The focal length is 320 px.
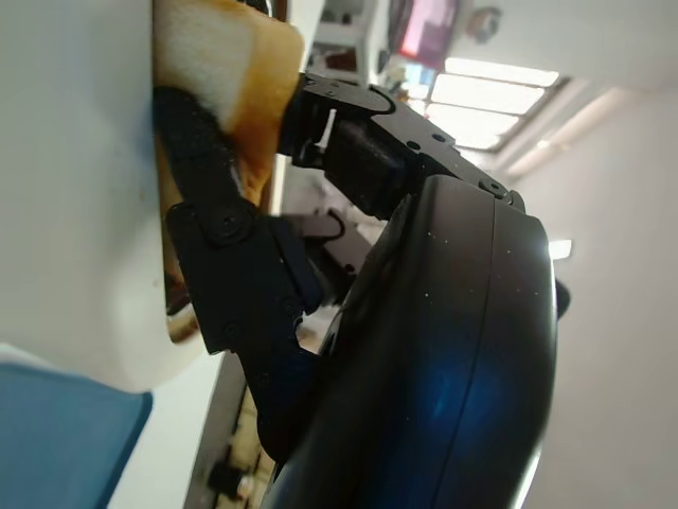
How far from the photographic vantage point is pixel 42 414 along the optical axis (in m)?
0.246

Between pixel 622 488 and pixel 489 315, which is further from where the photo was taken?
pixel 622 488

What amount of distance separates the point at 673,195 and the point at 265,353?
3.421m

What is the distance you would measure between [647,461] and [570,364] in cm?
82.5

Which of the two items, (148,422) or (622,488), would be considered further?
(622,488)

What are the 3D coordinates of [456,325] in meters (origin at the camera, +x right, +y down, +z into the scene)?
(0.022, 0.013, 0.055)

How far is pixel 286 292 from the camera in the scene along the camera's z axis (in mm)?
72

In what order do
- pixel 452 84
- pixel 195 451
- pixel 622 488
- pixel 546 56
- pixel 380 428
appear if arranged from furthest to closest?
pixel 452 84, pixel 546 56, pixel 622 488, pixel 195 451, pixel 380 428

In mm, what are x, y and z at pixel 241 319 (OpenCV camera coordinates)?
(-19, 16, 71)

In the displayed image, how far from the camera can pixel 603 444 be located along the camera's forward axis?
7.429ft

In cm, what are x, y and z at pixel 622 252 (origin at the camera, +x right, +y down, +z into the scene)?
(238.5, 3.1, 254.0)

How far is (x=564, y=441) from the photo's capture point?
2545mm

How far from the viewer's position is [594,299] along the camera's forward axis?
2.644 meters

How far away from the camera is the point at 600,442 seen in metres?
2.290

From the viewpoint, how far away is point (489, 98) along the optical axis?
3.299 m

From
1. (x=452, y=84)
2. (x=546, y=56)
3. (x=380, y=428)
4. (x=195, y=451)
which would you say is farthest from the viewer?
(x=452, y=84)

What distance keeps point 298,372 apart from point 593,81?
3577mm

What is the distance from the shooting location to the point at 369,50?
972 millimetres

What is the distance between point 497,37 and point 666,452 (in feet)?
10.326

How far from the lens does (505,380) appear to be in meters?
0.053

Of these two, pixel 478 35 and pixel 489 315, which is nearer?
pixel 489 315

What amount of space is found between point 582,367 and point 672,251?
3.582 ft

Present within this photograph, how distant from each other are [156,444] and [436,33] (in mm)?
1328
